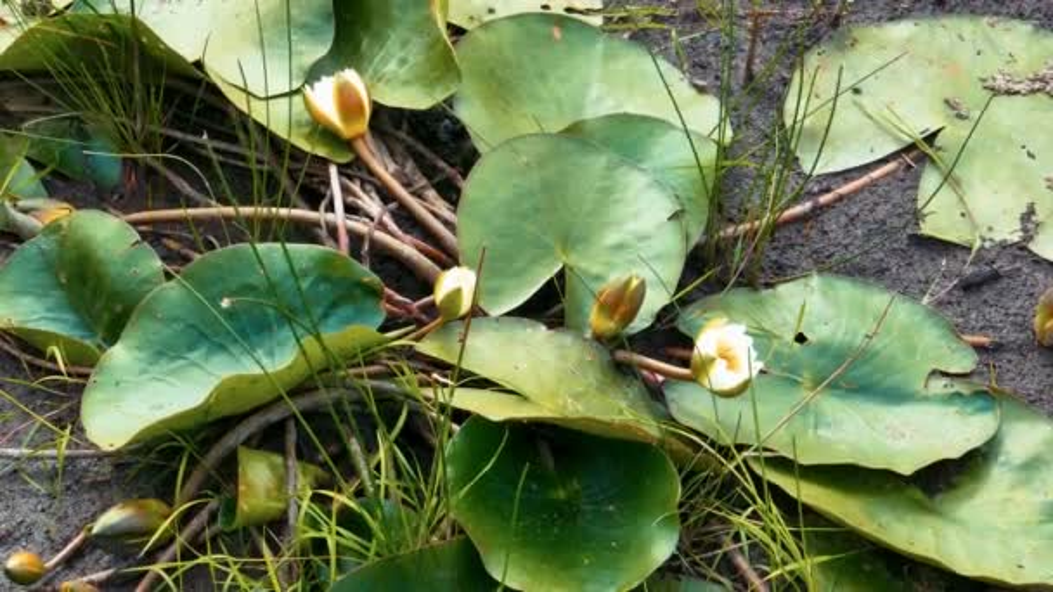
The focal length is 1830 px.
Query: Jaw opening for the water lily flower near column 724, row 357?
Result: 0.06 m
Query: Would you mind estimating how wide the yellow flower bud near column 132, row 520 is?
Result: 0.03 m
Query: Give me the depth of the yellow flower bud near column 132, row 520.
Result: 1.28 m
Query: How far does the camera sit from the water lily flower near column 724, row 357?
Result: 1.30 m
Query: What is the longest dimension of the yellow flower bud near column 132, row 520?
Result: 0.06 m
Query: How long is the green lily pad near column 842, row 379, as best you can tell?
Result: 0.24 m
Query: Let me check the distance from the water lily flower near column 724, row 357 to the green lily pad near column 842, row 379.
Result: 0.10 m
